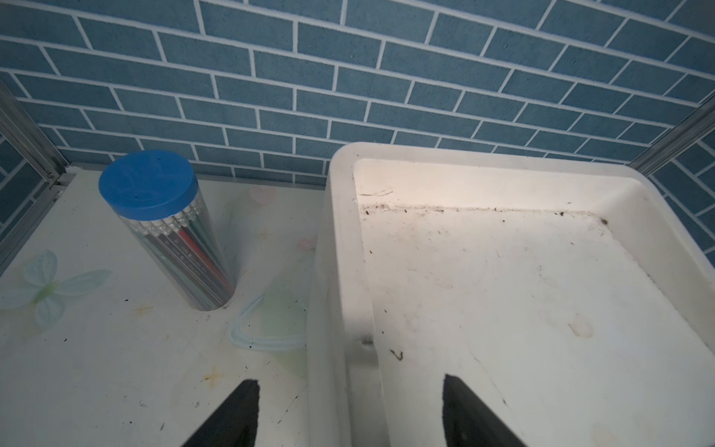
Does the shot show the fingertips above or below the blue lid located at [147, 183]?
below
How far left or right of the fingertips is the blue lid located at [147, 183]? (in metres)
left 0.170
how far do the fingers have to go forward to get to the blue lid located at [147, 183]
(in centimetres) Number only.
14.6
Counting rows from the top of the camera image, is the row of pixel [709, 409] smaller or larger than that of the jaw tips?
larger
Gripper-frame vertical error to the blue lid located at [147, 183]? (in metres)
up 0.032
